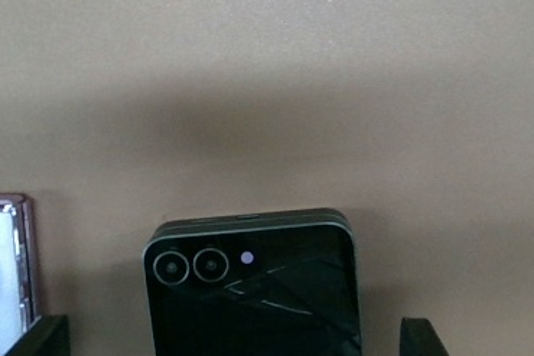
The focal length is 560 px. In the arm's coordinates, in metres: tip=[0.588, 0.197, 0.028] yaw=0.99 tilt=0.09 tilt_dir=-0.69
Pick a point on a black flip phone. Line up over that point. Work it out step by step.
Black flip phone: at (254, 333)
Spot straight below the gripper: (241, 291)
Offset right in the picture ≈ 0.005 m
Offset up in the picture ≈ -0.016 m
Picture right, in the arm's axes = (cos(yaw), sin(yaw)) = (cos(0.99), sin(0.99)) = (0.549, 0.836)
Picture up, in the arm's axes = (-sin(yaw), cos(yaw)) = (-0.836, 0.549)
Move = offset right * picture right + offset up * picture up = 0.005 * (0.549, 0.836) + (-0.016) * (-0.836, 0.549) = (0.016, -0.005) m
Goal = tip + move = (0.588, 0.197) + (0.016, -0.005) = (0.604, 0.192) m
Distance to move = sqrt(0.016^2 + (-0.005)^2) = 0.017 m
Lined up before moving (within 0.02 m)? 0.017 < 0.02, so yes
